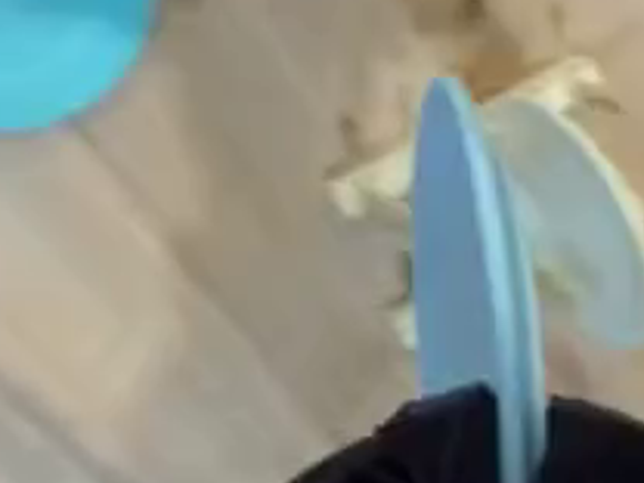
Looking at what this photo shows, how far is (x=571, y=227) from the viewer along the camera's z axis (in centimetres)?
45.0

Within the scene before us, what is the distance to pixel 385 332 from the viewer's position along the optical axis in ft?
1.70

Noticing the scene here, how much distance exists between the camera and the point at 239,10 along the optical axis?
1.537 feet

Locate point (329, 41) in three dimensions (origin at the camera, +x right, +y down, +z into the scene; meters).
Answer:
(0.005, -0.081, 0.478)

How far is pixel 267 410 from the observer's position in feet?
1.69

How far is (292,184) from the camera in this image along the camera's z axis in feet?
1.61

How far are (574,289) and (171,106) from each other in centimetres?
18.1

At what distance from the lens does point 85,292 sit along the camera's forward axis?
0.49 m

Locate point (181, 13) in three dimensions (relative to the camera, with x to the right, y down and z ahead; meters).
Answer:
(-0.052, -0.087, 0.465)

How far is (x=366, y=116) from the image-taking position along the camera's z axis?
49.0 cm

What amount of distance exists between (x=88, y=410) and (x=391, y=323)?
135 millimetres

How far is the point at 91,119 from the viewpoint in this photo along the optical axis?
1.538 feet

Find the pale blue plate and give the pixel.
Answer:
(481, 270)

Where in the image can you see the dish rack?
[552, 88]

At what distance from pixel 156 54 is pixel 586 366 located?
246mm
